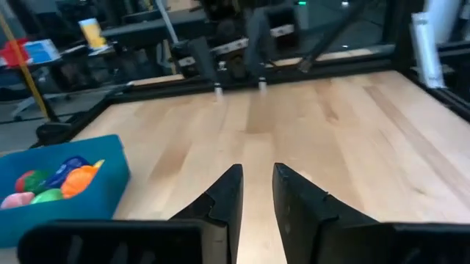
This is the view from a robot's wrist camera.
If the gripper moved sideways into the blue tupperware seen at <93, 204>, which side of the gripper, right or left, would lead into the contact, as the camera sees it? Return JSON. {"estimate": "left"}
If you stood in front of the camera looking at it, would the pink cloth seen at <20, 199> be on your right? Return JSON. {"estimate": "yes"}
